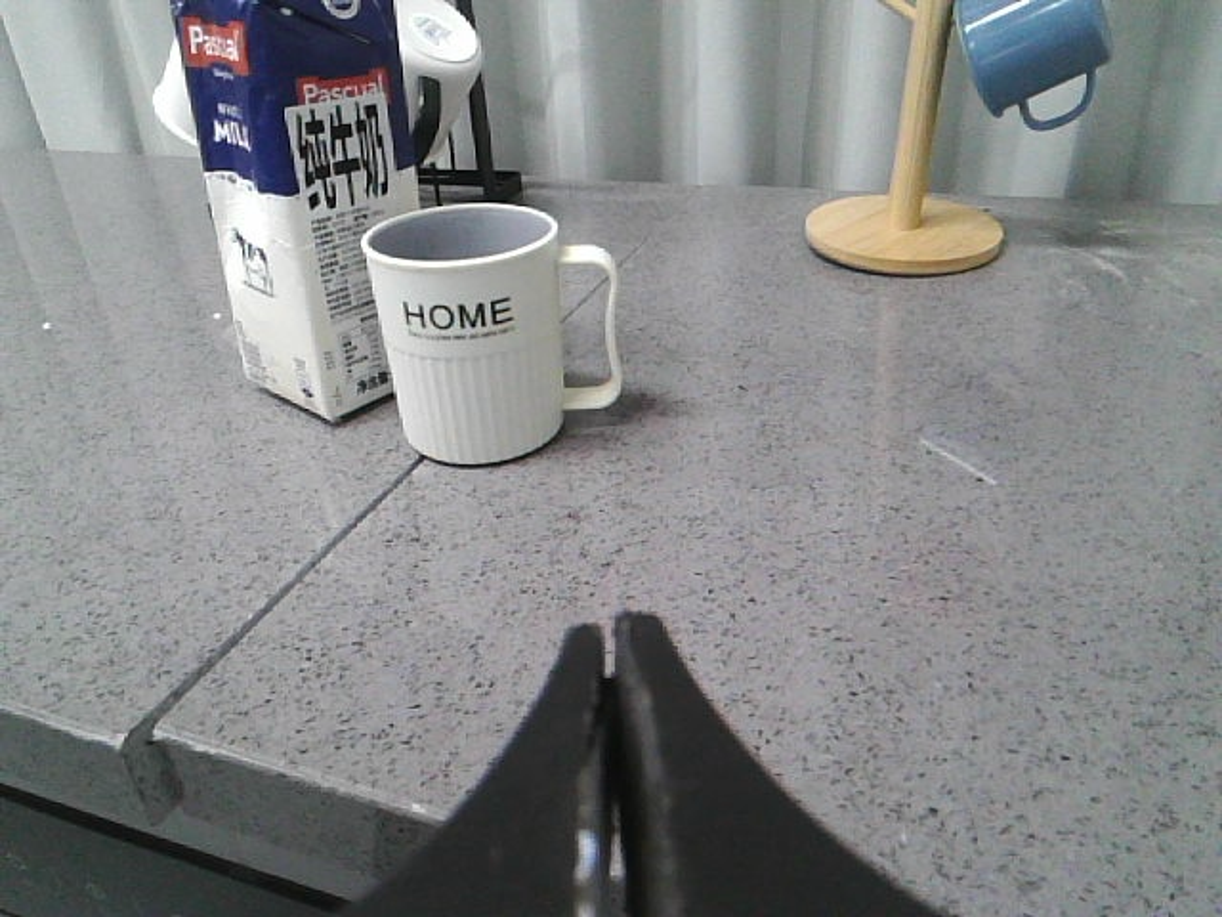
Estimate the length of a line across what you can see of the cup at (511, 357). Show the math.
Physical span ≈ 11.5 cm
Opposite edges: (477, 203), (532, 452)
Apparent span = √((532 − 477)² + (452 − 203)²) = 255 px
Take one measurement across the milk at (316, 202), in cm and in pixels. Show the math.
Physical span ≈ 9.6 cm
Opposite edges: (212, 218), (417, 187)
Apparent span = √((417 − 212)² + (218 − 187)²) = 207 px
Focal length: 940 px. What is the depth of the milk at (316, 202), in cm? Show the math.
Depth = focal length × physical span ÷ apparent span = 940 × 9.6 ÷ 207 = 43.6 cm
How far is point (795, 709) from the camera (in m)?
0.289
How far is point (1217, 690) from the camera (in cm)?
28.8
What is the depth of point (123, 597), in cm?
35.2
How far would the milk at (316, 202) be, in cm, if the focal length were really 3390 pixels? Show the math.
Depth = focal length × physical span ÷ apparent span = 3390 × 9.6 ÷ 207 = 157.2 cm
